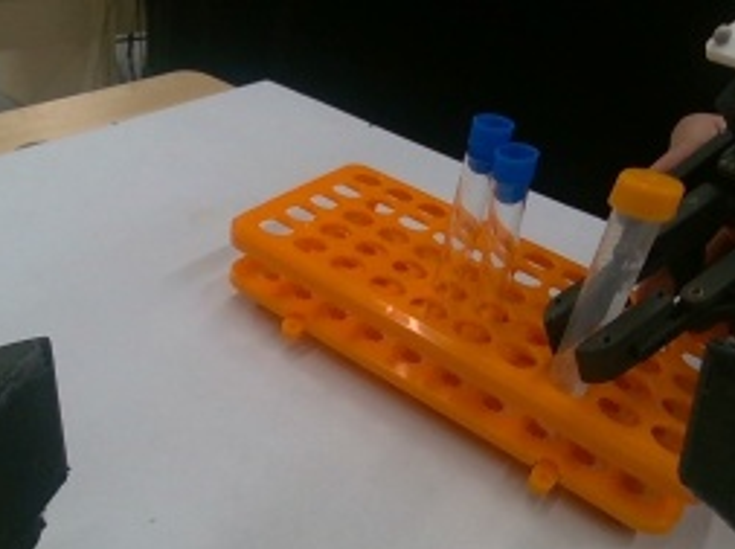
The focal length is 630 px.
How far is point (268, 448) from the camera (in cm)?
27.3
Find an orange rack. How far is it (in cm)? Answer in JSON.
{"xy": [338, 268], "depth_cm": 30.9}
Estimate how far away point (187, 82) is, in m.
0.638
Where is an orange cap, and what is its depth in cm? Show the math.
Location: (649, 193)
Endpoints: (617, 184), (677, 205)
Span in the image = sqrt((677 - 617)^2 + (205 - 184)^2) = 64 px
True span: about 2.0 cm
Depth = focal length * true span / span in the image = 630 * 2.0 / 64 = 19.7 cm
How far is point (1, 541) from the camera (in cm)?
7.4
